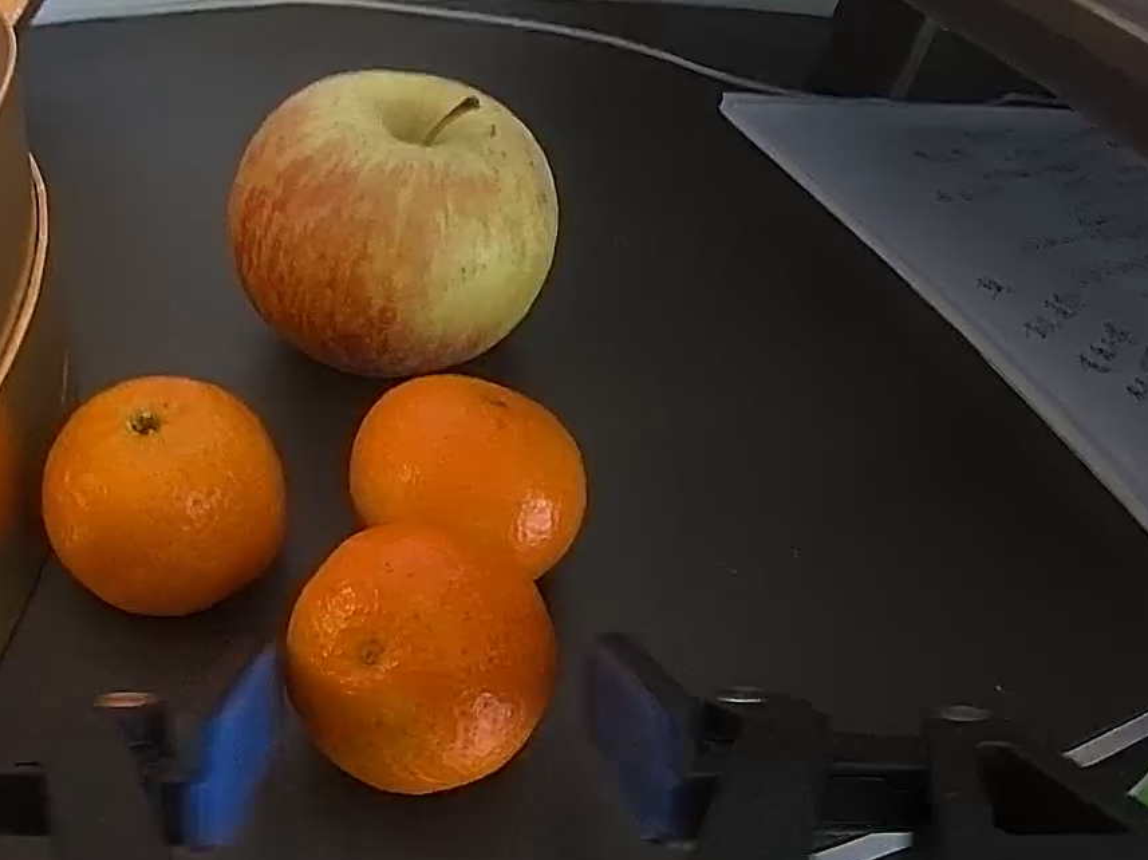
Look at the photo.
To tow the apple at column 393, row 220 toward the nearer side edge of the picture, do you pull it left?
Yes
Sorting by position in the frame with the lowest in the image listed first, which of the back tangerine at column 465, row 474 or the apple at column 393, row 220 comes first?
The back tangerine
